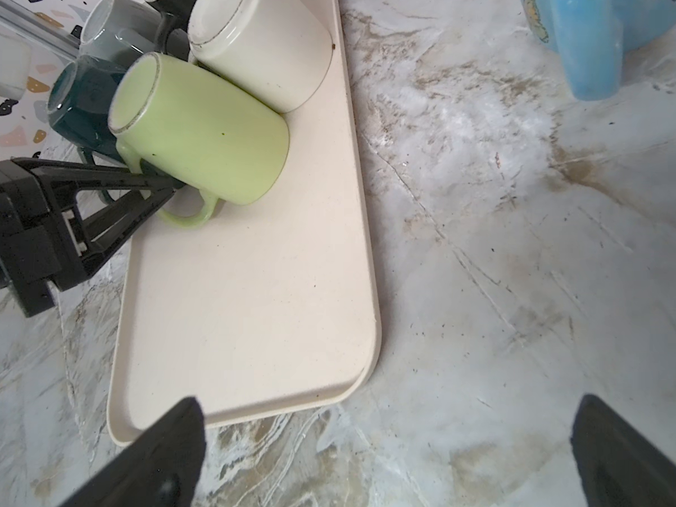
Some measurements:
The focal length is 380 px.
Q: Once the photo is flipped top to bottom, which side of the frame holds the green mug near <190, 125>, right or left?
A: Left.
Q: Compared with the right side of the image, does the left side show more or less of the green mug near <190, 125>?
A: More.
